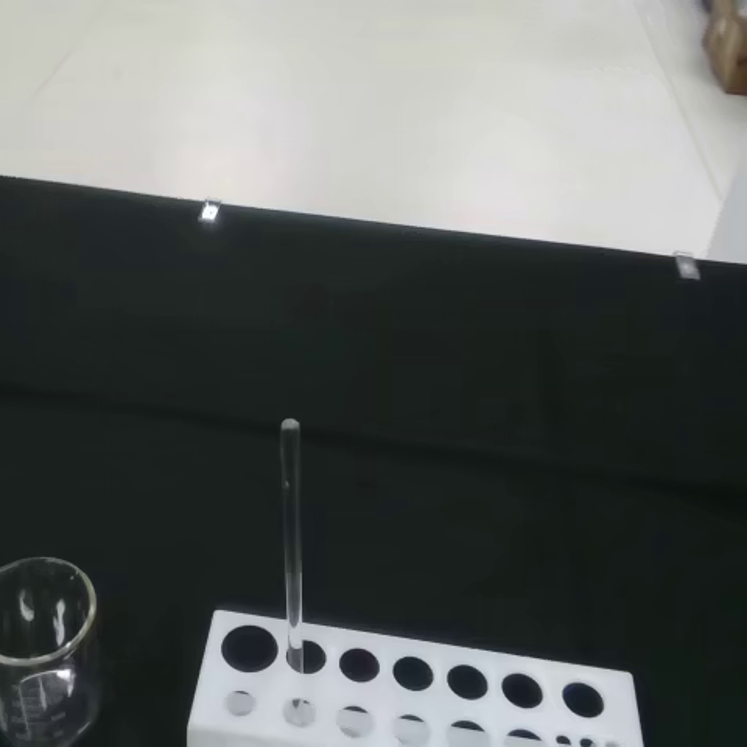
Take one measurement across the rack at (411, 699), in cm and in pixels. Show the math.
Real span ≈ 23.1 cm
Opposite edges: (198, 678), (632, 678)
Span in the image = 632 - 198 = 434 px
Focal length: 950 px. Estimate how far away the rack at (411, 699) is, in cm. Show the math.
Depth = focal length × real span / span in the image = 950 × 23.1 / 434 = 50.6 cm
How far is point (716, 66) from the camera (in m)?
3.017
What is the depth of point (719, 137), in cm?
264.1
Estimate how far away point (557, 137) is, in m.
2.572
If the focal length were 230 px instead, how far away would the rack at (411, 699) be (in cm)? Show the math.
Depth = focal length × real span / span in the image = 230 × 23.1 / 434 = 12.2 cm
